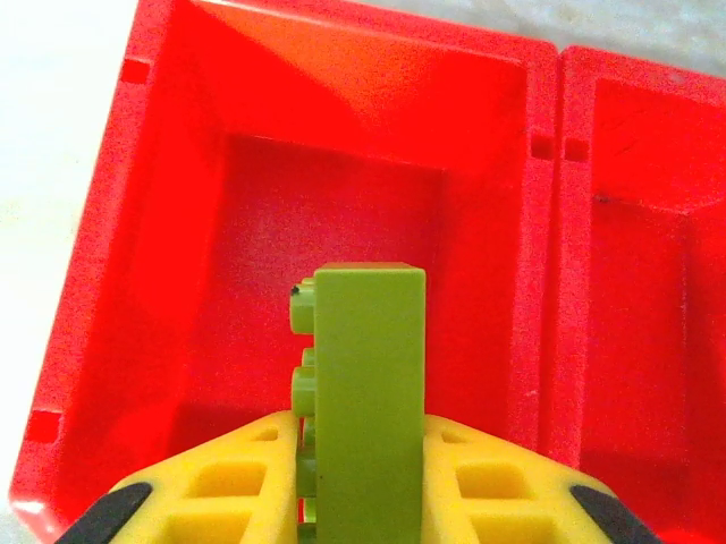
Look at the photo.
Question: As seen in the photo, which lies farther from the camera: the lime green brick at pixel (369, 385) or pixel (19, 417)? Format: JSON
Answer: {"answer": "pixel (19, 417)"}

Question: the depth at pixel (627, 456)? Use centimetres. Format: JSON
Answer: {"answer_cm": 18.9}

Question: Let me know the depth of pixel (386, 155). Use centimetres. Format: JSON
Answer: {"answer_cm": 19.3}

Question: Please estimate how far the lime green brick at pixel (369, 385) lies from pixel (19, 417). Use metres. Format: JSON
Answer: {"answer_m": 0.166}

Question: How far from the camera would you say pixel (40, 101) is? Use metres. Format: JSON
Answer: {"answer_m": 0.191}

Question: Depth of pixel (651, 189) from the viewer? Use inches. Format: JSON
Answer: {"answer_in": 7.6}

